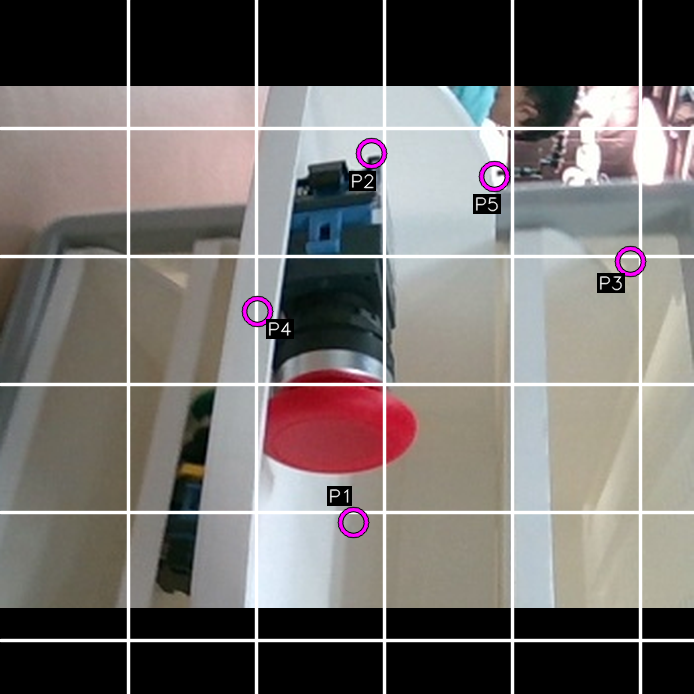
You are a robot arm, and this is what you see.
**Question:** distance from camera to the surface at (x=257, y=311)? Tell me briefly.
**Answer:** The surface at (x=257, y=311) sits 17.4 cm from the camera.

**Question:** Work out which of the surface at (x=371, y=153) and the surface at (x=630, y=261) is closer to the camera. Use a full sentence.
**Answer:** Between the surface at (x=371, y=153) and the surface at (x=630, y=261), the lens is nearest to the surface at (x=371, y=153).

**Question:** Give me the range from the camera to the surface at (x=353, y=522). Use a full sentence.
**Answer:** The surface at (x=353, y=522) lies at roughly 29.1 cm from the camera.

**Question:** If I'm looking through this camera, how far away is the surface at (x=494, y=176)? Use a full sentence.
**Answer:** The camera is separated from the surface at (x=494, y=176) by 30.1 cm.

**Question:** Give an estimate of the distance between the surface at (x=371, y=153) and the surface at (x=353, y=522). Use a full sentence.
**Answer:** From the surface at (x=371, y=153) to the surface at (x=353, y=522) it is 13.2 cm.

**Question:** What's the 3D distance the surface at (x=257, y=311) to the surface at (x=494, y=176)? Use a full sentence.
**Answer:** The surface at (x=494, y=176) lies at a distance from the surface at (x=257, y=311) of about 15.6 cm.

